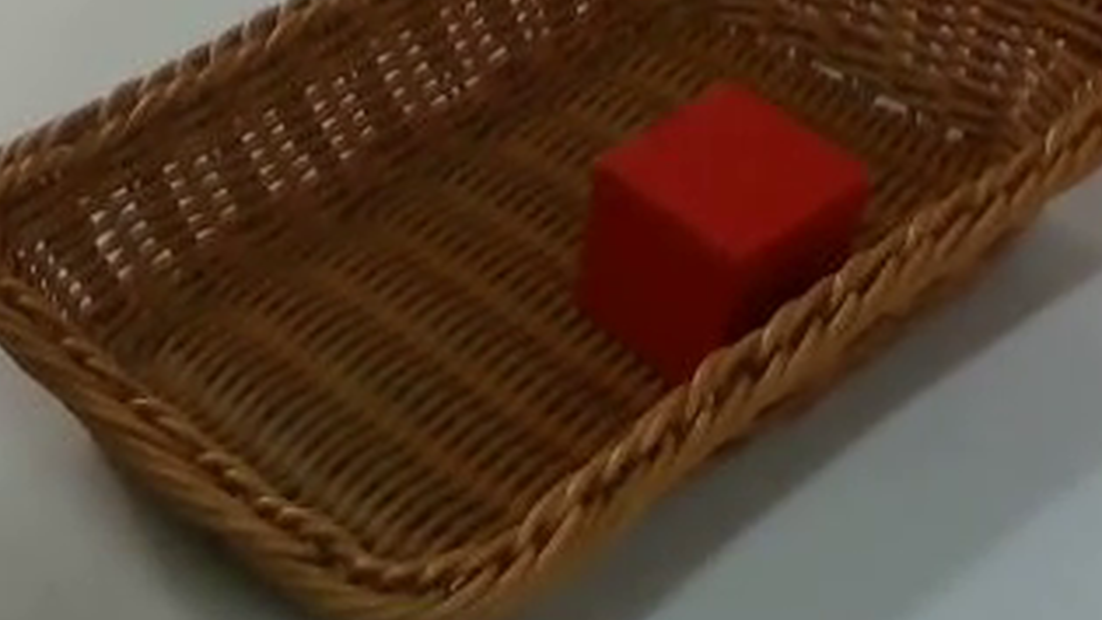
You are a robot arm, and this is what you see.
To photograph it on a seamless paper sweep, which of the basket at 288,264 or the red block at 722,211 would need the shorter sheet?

the red block

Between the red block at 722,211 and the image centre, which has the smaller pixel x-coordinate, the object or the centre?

the centre

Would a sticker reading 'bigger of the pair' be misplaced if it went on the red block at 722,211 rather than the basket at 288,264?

yes

